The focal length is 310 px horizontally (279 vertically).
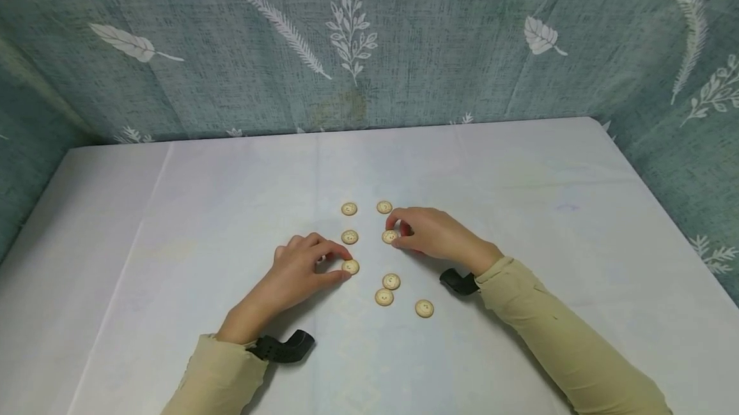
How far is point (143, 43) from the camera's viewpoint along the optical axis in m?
0.47

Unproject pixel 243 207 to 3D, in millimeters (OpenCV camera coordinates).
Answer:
(-197, 0, 493)

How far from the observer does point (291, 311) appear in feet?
1.34

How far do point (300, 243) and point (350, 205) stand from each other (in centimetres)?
10.8

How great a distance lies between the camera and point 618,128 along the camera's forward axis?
1.915 ft

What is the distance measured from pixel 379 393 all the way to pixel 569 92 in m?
0.64

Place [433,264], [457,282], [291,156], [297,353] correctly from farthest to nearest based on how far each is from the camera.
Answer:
[291,156]
[433,264]
[457,282]
[297,353]

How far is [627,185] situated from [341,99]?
514 millimetres

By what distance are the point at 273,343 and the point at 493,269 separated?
26.2 centimetres

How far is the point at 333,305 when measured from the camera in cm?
40.9

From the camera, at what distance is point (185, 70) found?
0.51 m

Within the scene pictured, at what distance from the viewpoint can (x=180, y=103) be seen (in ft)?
1.81

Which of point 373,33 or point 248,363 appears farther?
point 373,33

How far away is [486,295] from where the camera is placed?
342 millimetres

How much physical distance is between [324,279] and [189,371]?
168 mm

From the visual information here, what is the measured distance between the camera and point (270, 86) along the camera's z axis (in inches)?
20.80

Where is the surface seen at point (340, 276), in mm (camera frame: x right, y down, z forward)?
(-39, 103, 416)

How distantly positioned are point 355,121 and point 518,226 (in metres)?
0.35

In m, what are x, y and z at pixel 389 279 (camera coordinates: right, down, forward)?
(0.027, 0.109, 0.424)

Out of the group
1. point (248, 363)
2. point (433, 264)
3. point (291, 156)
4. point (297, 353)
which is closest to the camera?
point (248, 363)

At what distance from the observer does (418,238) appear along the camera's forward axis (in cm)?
39.7

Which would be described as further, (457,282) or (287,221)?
(287,221)

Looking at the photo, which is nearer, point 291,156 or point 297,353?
point 297,353
